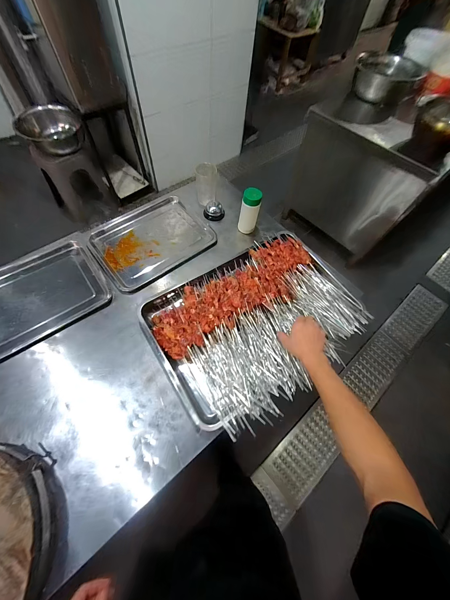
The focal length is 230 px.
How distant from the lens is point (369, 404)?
1.350 meters

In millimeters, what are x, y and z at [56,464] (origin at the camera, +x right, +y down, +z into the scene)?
(-373, 363, 517)

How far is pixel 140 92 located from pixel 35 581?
6.773 feet

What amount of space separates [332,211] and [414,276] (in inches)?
27.95

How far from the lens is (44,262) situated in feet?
2.454

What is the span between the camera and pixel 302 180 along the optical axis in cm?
168.2

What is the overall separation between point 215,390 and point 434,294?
1.755 metres

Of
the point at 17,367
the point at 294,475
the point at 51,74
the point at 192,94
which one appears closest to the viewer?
the point at 17,367

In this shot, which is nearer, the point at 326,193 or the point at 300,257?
the point at 300,257

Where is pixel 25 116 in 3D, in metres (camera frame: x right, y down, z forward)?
(-1.229, -1.133, 1.443)

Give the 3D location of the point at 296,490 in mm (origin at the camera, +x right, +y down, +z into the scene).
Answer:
(349, 934, 1144)

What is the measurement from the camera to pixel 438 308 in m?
1.549

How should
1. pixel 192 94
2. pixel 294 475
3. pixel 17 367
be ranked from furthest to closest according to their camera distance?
pixel 192 94, pixel 294 475, pixel 17 367

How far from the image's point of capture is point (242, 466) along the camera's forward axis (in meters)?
1.145

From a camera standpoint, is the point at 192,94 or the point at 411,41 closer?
the point at 411,41

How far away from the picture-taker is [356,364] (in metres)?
1.437

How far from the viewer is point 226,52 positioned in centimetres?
154.5

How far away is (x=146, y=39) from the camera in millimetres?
1299

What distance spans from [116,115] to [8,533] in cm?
221.8

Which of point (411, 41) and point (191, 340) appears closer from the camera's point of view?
point (191, 340)

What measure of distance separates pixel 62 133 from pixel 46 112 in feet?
0.396

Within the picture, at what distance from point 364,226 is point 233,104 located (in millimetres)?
1378

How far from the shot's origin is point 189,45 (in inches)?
56.57
